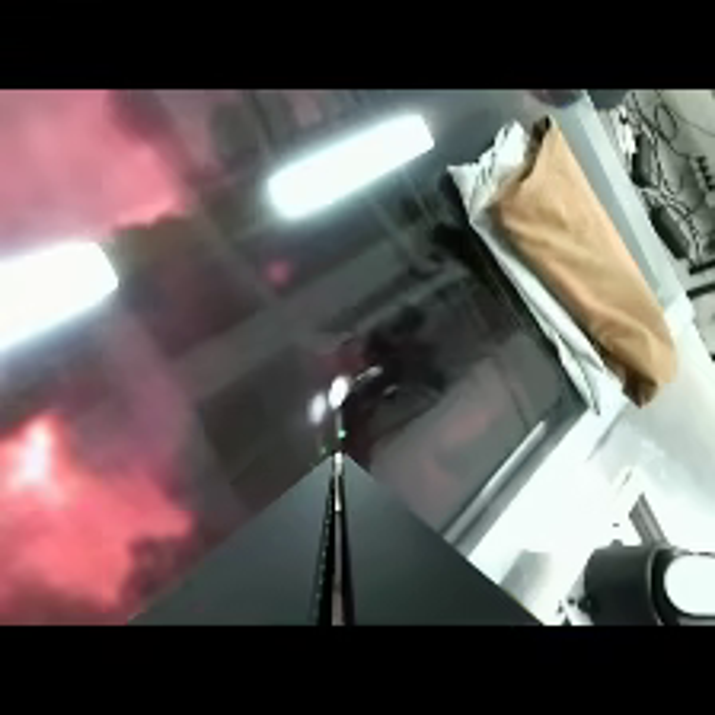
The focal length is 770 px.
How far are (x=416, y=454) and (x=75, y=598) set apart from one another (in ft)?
1.100

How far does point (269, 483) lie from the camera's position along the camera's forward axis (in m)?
0.589

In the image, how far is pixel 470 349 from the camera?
79.5 cm

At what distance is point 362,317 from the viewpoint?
69.7 cm

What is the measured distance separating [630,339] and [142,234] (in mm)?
593

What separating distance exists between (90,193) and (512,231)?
46.6cm

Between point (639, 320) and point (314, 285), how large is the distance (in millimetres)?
447

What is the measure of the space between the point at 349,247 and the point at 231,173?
0.434 ft

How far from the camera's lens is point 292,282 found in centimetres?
65.0

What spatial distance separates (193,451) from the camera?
0.551 metres

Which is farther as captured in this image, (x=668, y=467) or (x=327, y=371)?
(x=668, y=467)

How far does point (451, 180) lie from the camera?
2.742 ft

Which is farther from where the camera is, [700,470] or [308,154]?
[700,470]

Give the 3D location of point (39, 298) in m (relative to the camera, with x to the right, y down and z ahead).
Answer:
(-0.193, -0.047, 0.504)

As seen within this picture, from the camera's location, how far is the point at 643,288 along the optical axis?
2.979 ft

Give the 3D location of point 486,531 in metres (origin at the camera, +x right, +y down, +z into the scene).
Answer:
(0.150, 0.159, 0.751)

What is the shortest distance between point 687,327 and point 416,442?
644 mm

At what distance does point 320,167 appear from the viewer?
2.313 ft

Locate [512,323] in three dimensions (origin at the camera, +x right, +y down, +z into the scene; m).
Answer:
(0.199, -0.051, 0.852)

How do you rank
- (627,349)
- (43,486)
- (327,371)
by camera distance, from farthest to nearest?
1. (627,349)
2. (327,371)
3. (43,486)

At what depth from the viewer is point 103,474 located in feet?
1.650

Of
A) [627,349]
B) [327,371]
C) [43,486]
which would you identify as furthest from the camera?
[627,349]

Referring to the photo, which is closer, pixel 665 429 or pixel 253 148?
pixel 253 148
